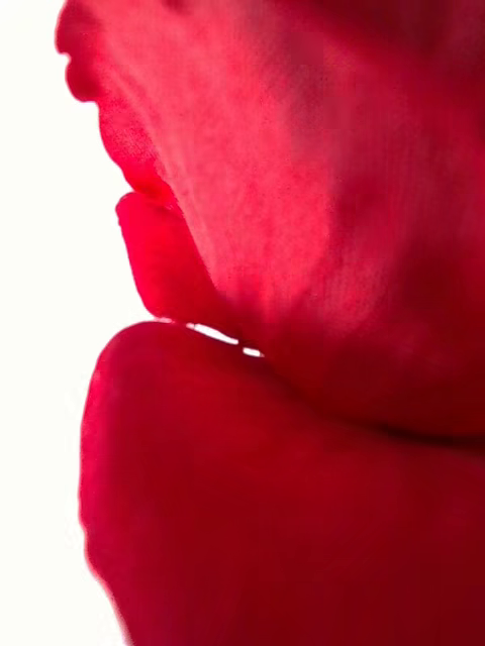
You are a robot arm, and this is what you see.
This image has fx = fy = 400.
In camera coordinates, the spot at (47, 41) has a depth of 0.203m.
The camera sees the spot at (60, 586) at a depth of 0.369m.
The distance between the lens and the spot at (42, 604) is 0.385m.
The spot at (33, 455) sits 0.313m from the camera.
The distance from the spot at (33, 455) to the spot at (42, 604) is 0.187m.
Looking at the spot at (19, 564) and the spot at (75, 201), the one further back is the spot at (19, 564).
